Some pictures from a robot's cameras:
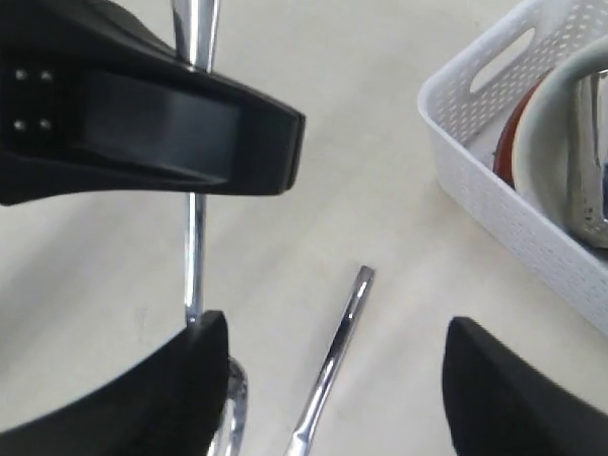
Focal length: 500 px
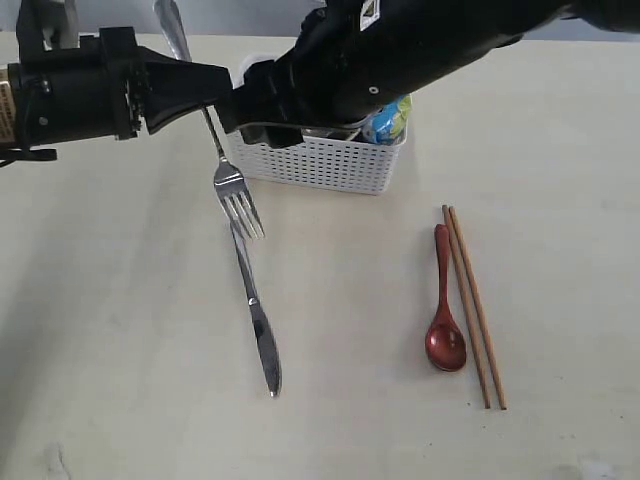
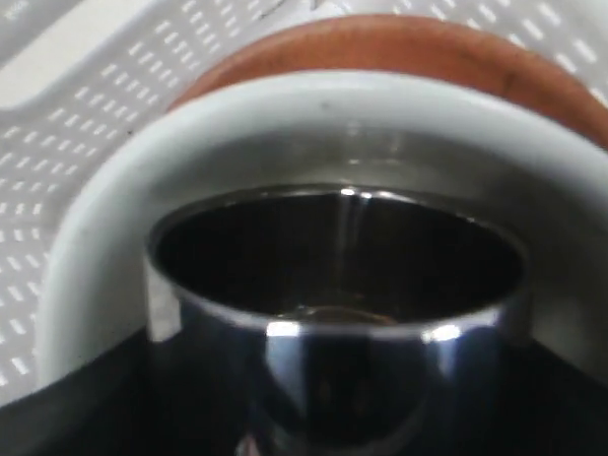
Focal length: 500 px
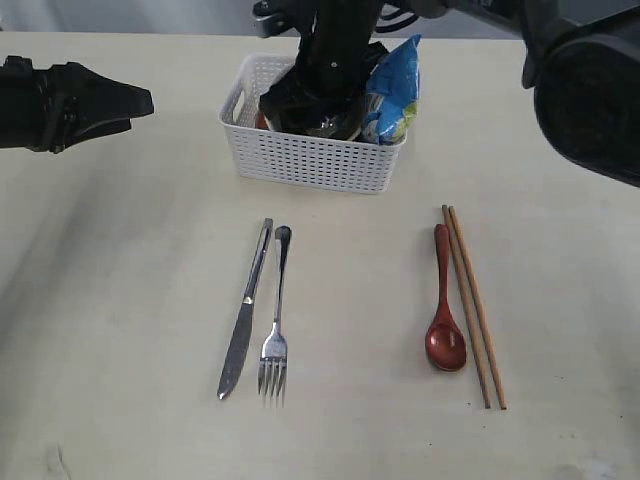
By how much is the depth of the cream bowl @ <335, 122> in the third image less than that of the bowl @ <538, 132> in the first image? 18.8 centimetres.
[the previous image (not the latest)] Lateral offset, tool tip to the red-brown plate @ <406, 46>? Right by 1.8 centimetres.
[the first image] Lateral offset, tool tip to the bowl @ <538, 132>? Right by 11.3 centimetres.
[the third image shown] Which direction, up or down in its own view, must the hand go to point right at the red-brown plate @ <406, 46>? Up.
